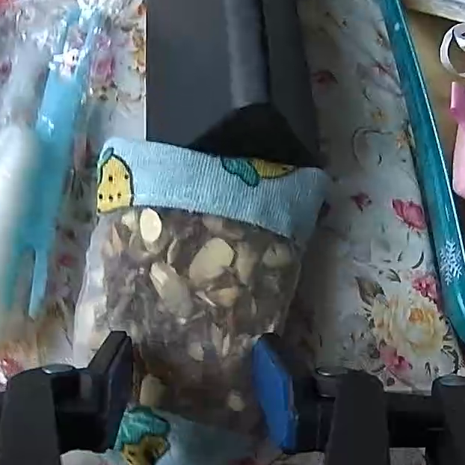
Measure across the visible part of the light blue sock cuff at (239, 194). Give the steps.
Physical size ≈ 7.2 cm
Opposite edges: (98, 172), (319, 208)
Size in the image = √((319 - 98)² + (208 - 172)²) = 224 px
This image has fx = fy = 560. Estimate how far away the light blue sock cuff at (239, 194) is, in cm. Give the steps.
Distance = focal length × physical size / size in the image = 560 × 7.2 / 224 = 18.0 cm
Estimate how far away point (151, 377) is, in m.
0.15
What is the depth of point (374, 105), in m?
0.21
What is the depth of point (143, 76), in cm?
22.3
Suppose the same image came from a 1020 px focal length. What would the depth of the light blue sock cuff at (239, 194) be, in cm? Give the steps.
Distance = focal length × physical size / size in the image = 1020 × 7.2 / 224 = 32.8 cm
